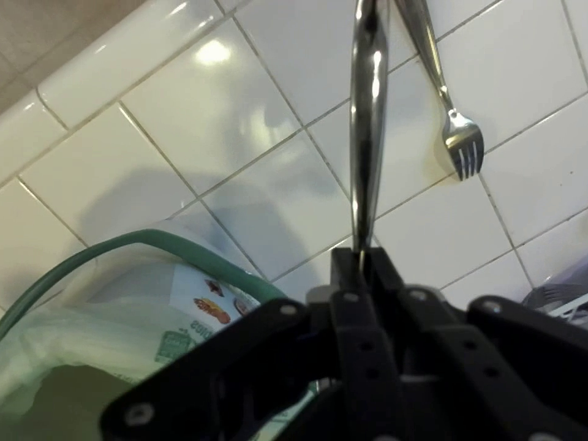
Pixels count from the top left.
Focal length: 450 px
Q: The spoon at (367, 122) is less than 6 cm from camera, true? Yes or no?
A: No.
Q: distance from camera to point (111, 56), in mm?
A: 345 mm.
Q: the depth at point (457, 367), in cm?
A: 9.2 cm.
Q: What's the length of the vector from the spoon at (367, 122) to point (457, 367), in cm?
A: 9.0 cm.
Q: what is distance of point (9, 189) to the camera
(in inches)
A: 15.0 in.
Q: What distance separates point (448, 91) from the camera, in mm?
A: 381 mm.
